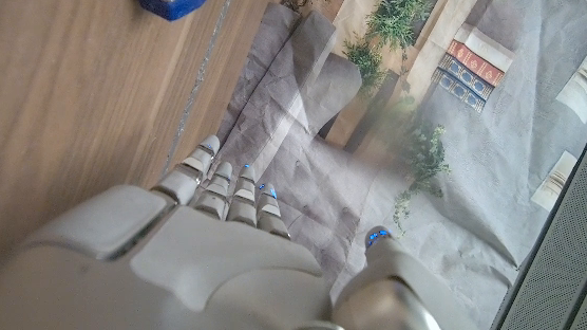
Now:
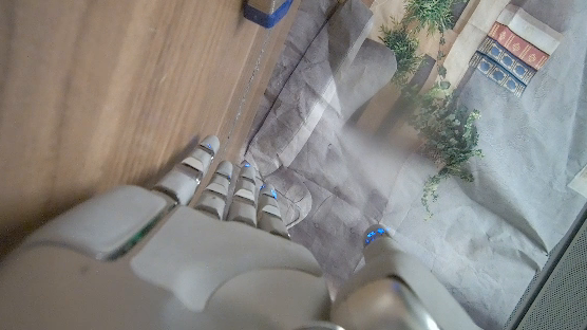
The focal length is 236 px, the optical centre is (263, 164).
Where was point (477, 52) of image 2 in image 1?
[438, 68]
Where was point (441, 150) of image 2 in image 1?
[410, 166]
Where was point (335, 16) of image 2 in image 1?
[298, 30]
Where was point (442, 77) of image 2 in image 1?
[407, 92]
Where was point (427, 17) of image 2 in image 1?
[388, 33]
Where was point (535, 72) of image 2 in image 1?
[493, 88]
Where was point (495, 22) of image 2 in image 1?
[453, 40]
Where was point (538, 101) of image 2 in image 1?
[498, 116]
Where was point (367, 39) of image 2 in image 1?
[332, 54]
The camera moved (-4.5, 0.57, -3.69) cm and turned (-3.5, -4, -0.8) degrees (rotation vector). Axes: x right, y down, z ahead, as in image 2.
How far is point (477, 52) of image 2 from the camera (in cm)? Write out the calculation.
Match in image 1: (438, 68)
Lens distortion: small, but non-square pixels can throw off triangulation
Estimated depth ≈ 52.2 cm
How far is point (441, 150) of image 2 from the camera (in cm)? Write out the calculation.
Match in image 1: (410, 166)
Lens distortion: small
With the camera's turn undone = (410, 166) rotated by (3.5, 4, 0.8) degrees = (434, 154)
Parallax in x = 434 - 441 = -7 px, too small to triangulate
Estimated depth ≈ 56.0 cm
